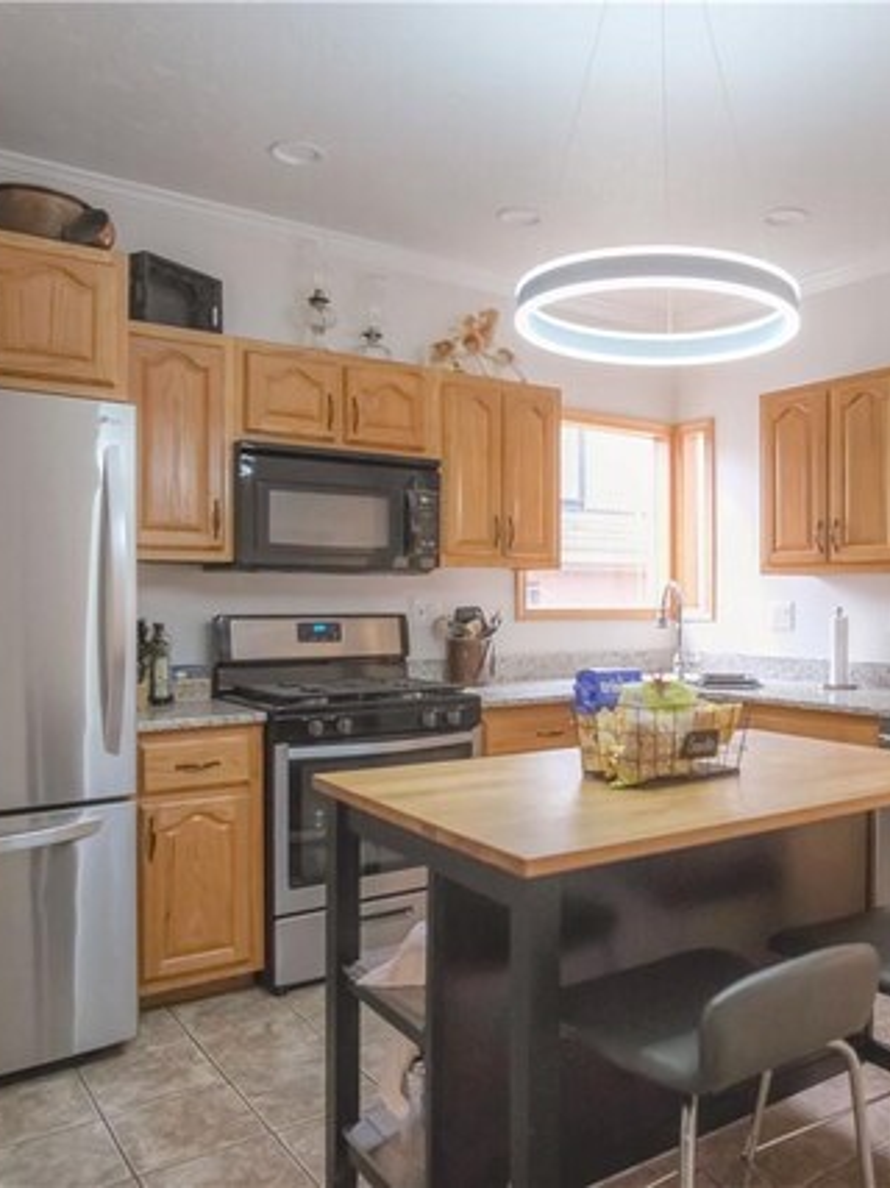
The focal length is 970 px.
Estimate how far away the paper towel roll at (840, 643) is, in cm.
402.3
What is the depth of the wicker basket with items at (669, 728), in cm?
191.4
